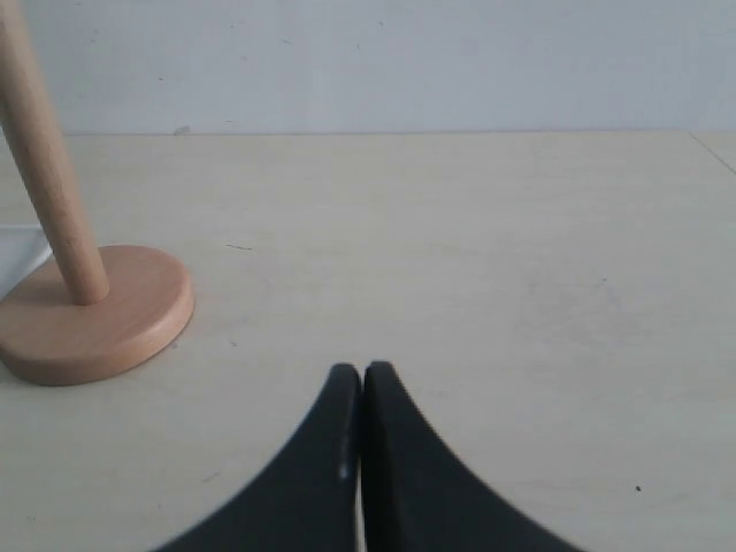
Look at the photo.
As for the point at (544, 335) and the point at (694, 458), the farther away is the point at (544, 335).
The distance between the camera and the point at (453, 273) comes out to 0.450 metres.
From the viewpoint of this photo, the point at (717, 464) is 0.306 metres away.
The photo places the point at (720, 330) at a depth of 0.392 metres.
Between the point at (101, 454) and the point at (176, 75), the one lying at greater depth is the point at (176, 75).
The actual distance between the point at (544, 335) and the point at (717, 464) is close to 0.121 metres.
